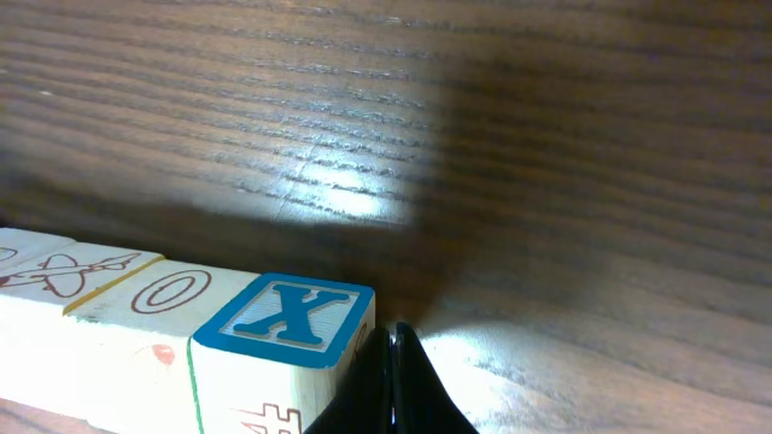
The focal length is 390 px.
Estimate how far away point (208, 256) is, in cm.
10.7
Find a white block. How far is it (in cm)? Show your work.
Position in the image: (50, 283)
Opposite edges: (47, 409), (86, 243)
Size in pixels = √((86 − 47)² + (409 − 243)²) = 171 px
True size ≈ 4.3 cm
Depth = focal length × true size / size in pixels = 390 × 4.3 / 171 = 9.8 cm
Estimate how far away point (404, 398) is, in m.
0.062
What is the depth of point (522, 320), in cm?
9.3
